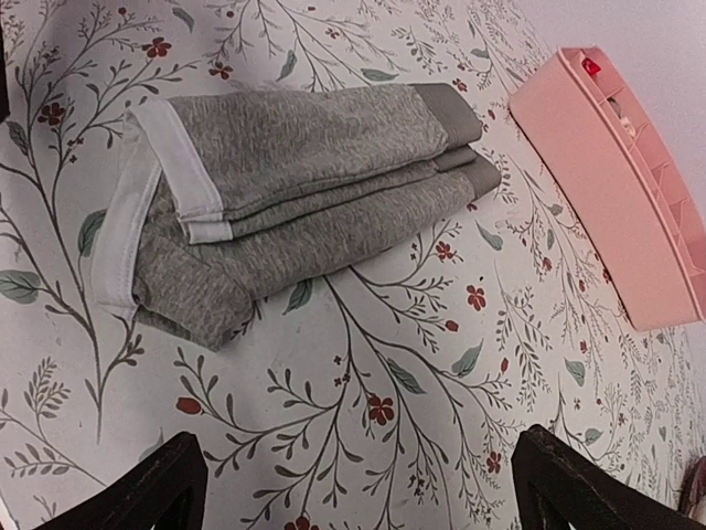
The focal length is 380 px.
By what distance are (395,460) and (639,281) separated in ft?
0.966

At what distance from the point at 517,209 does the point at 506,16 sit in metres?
0.383

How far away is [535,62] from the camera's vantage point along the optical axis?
42.4cm

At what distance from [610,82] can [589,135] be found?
22.3 cm

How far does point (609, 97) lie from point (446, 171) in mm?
361

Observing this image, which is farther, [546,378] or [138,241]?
[546,378]

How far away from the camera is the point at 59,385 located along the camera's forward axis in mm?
116

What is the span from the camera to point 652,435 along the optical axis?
0.293 m

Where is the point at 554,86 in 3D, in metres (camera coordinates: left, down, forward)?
(-0.173, -0.153, 0.271)

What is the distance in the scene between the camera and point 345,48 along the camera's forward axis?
0.833ft

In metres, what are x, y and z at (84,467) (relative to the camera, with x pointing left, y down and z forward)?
(0.111, 0.084, 0.110)

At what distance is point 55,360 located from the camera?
0.389 ft

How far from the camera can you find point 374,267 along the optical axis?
202 mm

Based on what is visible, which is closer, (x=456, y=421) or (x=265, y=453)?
(x=265, y=453)

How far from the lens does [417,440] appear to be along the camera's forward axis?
180 mm

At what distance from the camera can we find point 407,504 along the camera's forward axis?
0.541 ft

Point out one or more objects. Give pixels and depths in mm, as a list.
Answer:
- underwear (299, 188): 170 mm

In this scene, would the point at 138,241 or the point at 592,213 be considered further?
the point at 592,213
